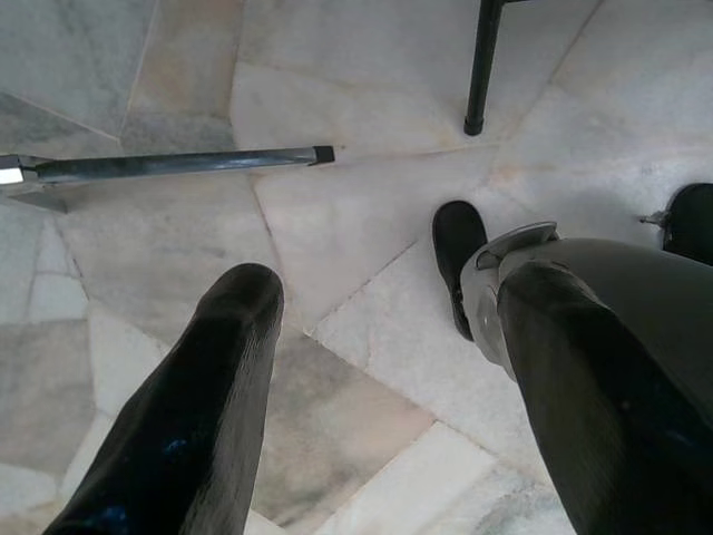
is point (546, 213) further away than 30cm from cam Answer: Yes.
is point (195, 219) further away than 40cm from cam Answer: Yes.
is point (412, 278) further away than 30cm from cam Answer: Yes.
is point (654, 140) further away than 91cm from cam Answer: No.
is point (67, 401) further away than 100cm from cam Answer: No.
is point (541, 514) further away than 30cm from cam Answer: Yes.
